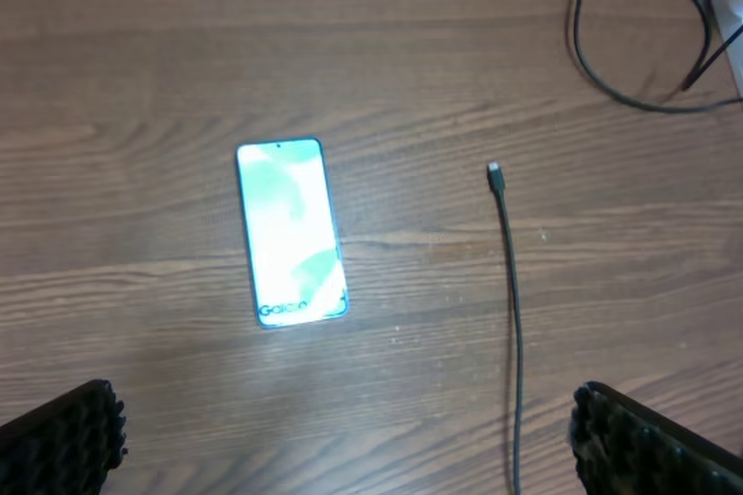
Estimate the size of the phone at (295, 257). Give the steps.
Actual span: about 15.6 cm
Opposite edges: (280, 142), (304, 322)
Apparent span = sqrt((304 - 280)^2 + (322 - 142)^2) = 182 px
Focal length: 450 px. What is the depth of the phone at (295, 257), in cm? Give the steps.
Depth = focal length * actual span / apparent span = 450 * 15.6 / 182 = 38.6 cm
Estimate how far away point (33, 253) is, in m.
0.35
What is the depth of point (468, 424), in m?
0.38
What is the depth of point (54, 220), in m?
0.36
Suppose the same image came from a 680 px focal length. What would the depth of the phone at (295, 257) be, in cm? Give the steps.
Depth = focal length * actual span / apparent span = 680 * 15.6 / 182 = 58.3 cm
